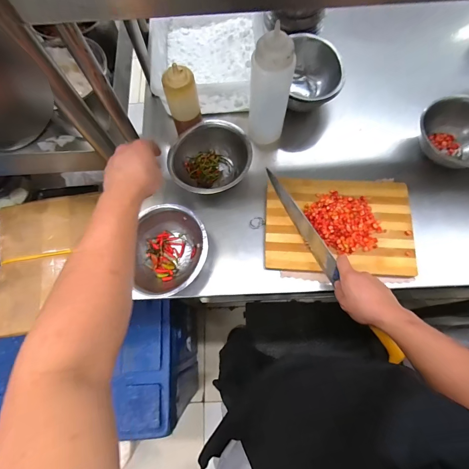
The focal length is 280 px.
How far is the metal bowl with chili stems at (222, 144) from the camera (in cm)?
62.0
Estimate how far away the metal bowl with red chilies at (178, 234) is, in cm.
56.2
